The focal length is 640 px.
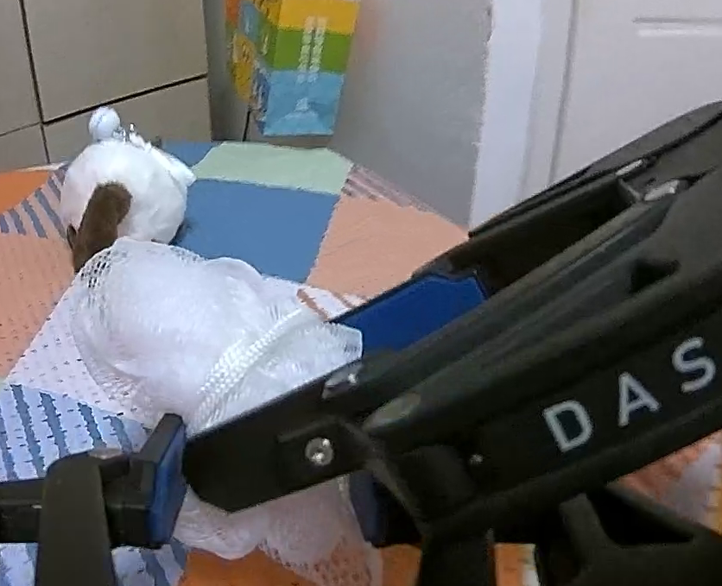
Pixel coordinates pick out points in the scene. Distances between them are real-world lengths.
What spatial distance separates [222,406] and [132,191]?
21.4 cm

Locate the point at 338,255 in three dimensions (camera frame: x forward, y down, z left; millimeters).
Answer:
(390, -23, 14)

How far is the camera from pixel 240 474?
4.75 inches

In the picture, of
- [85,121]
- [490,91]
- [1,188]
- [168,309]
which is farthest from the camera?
[85,121]

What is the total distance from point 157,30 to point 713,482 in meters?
1.098

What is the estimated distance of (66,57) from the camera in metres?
0.943

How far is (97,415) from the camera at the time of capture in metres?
0.266

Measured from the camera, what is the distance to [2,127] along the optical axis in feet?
3.004

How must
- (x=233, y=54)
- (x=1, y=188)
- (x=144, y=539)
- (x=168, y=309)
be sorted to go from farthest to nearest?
(x=233, y=54) > (x=1, y=188) > (x=168, y=309) > (x=144, y=539)

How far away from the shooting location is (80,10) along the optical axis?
92.3 cm

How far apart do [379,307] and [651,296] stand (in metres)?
0.106

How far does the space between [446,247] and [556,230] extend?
256 mm

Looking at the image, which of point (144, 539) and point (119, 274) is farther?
point (119, 274)

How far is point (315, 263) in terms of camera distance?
14.98 inches

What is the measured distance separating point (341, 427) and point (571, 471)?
0.047 metres

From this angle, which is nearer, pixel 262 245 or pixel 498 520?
pixel 498 520

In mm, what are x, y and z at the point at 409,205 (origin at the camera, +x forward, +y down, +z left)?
(454, -61, -35)

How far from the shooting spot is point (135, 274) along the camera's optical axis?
5.80 inches

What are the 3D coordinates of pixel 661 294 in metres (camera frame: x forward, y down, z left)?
(0.066, 0.000, -0.034)

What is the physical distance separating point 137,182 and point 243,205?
119mm

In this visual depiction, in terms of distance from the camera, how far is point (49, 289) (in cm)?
33.9

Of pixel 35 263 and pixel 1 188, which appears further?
pixel 1 188

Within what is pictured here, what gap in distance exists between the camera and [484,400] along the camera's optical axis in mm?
74
